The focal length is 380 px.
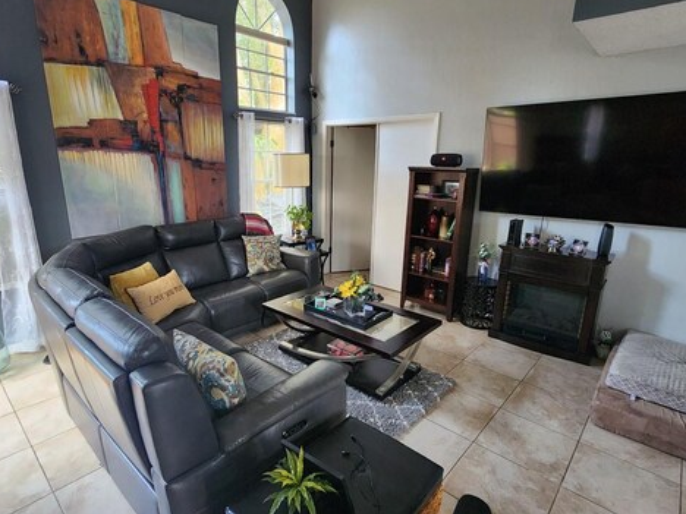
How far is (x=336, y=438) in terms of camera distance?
58.3 inches

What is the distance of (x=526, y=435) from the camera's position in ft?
7.55

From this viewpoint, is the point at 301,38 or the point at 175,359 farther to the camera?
the point at 301,38

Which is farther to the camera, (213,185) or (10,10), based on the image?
(213,185)

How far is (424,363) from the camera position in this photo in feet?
9.93

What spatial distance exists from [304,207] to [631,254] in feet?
10.7

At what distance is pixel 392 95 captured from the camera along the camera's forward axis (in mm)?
4146

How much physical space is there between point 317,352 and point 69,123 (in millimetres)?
2688

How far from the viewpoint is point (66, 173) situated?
296cm

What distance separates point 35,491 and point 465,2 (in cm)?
466

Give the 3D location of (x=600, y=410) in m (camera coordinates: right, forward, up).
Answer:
(1.50, 2.38, -0.91)

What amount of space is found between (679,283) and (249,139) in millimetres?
3979

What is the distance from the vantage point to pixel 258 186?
4.59 meters

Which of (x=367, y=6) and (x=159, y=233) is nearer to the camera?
(x=159, y=233)

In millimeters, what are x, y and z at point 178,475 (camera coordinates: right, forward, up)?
(-548, 1220, -720)

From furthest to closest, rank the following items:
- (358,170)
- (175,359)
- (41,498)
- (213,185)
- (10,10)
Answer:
(358,170), (213,185), (10,10), (41,498), (175,359)

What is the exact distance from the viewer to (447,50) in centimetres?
371

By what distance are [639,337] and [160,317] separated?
11.4 ft

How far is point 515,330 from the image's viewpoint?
342cm

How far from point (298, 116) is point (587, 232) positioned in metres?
3.34

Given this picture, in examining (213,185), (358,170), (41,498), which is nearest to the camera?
(41,498)

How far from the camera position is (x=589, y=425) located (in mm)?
2428

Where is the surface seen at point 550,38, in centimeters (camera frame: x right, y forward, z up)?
(164, 320, 174)
